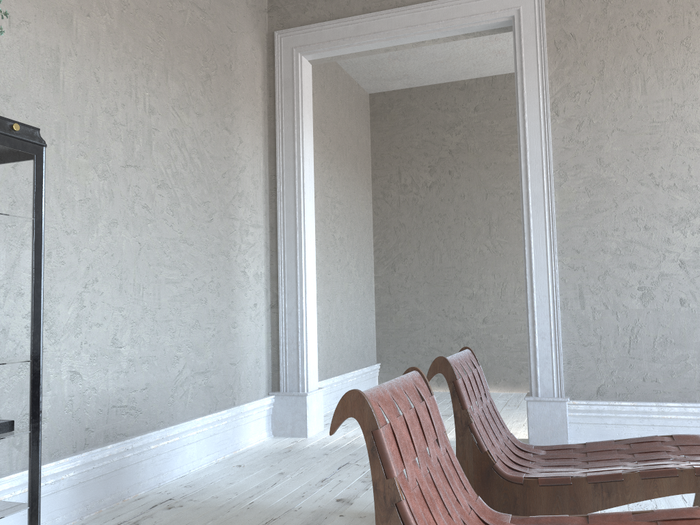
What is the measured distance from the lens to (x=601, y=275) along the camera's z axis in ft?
12.2

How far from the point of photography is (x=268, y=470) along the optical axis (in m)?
3.38

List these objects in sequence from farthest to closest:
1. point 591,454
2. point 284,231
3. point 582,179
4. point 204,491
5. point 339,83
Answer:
point 339,83 > point 284,231 > point 582,179 > point 204,491 > point 591,454

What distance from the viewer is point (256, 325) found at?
422 centimetres

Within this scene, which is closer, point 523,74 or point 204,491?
point 204,491

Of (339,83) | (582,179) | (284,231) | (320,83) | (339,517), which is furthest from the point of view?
(339,83)

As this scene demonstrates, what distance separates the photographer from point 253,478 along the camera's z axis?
3.24 metres

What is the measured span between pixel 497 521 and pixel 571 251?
2.49 meters

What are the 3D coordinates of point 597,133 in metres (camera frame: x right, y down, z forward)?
(1.38, -0.80, 3.78)

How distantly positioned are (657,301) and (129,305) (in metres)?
2.97

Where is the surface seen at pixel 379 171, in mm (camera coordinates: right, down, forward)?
(40, -1014, 6729)

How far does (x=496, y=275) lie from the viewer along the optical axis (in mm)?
6243

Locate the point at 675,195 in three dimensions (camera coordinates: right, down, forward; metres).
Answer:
(1.78, -0.40, 3.61)

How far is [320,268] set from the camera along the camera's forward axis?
530 cm

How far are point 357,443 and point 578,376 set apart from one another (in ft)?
4.86

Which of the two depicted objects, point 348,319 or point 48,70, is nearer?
point 48,70

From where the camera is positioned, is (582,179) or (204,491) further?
(582,179)

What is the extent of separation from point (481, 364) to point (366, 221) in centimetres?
194

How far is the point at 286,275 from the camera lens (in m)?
4.37

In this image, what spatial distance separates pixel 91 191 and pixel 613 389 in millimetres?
3086

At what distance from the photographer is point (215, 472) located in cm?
337

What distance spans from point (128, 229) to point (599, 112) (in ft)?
9.34

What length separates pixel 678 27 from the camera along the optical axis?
3667mm
